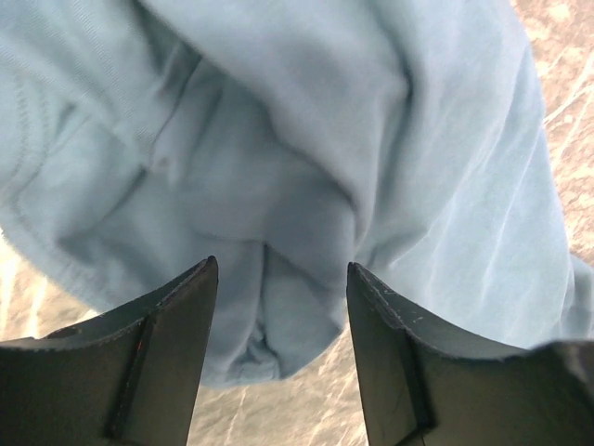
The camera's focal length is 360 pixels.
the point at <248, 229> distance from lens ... 16 centimeters.
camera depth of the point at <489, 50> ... 15 centimeters.
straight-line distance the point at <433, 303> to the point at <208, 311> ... 17 centimeters.
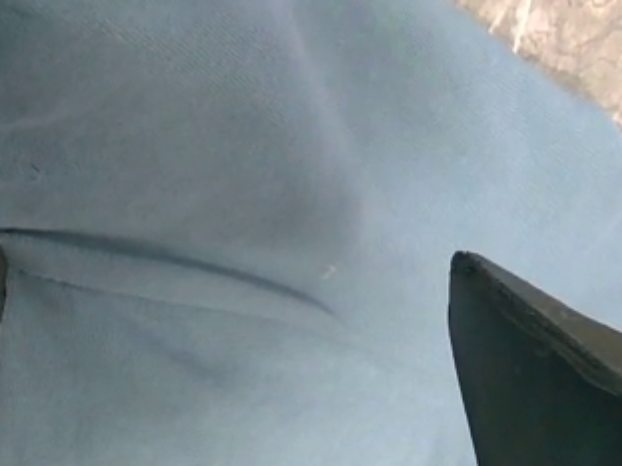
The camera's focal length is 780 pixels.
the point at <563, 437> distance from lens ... 10 centimeters.
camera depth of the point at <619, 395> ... 8 centimeters.
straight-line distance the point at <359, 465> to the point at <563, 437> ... 17 centimeters.
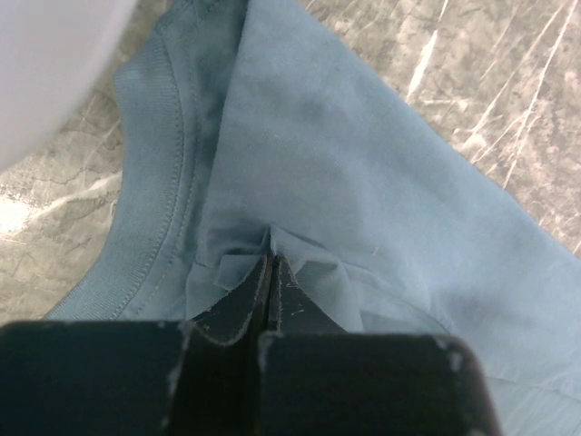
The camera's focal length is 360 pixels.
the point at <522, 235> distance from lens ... 26 centimeters.
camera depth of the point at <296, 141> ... 16 centimeters.
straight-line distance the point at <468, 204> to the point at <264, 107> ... 15 centimeters.
